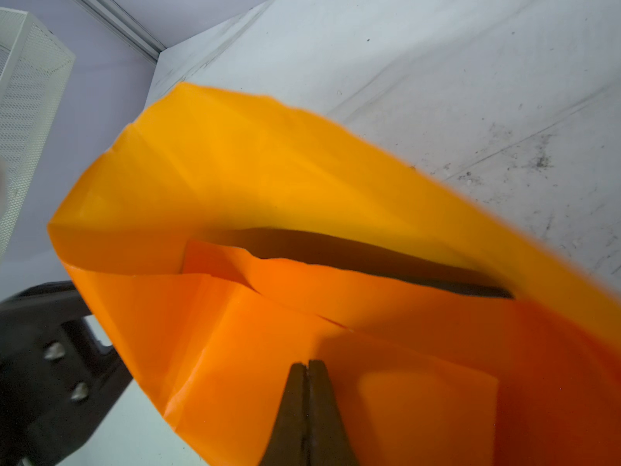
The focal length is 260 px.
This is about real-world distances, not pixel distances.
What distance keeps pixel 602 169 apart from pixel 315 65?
27.4 cm

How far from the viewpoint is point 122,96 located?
512 millimetres

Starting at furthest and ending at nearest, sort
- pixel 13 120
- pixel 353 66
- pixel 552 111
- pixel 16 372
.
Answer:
pixel 13 120 > pixel 353 66 > pixel 552 111 > pixel 16 372

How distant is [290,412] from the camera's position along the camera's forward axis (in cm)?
7.0

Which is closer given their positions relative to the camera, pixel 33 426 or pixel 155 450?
pixel 33 426

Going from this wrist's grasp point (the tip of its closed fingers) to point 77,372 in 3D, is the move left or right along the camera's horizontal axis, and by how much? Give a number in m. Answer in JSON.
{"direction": "left", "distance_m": 0.104}

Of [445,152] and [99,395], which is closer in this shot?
[99,395]

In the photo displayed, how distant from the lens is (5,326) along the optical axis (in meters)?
0.104

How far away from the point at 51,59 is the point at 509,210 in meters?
0.536

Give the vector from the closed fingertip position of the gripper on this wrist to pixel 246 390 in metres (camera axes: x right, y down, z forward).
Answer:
(-0.024, 0.014, 0.017)

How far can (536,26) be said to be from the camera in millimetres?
205

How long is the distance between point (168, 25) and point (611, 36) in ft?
2.059

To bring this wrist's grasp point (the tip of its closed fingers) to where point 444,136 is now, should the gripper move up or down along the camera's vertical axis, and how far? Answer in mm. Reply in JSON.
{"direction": "up", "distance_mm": 124}

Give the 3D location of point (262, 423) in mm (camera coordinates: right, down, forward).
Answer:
(-19, 71, 106)

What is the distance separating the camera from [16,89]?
0.979ft

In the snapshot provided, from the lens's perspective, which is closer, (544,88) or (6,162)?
(544,88)

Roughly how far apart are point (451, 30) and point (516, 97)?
8.8 centimetres

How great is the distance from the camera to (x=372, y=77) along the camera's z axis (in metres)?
0.268

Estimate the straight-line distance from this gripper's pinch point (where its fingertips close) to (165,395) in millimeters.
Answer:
70

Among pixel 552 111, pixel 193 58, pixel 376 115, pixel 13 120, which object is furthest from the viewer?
pixel 193 58

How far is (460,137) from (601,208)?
9.6 cm

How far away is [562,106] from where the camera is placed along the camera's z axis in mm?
187

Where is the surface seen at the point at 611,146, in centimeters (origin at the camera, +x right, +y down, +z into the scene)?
(19.3, -5.2, 17.1)

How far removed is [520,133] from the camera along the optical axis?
0.196m

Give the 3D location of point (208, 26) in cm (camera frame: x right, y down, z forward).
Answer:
(-18.9, -35.8, 47.2)

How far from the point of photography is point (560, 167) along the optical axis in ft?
0.595

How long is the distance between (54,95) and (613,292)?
596 mm
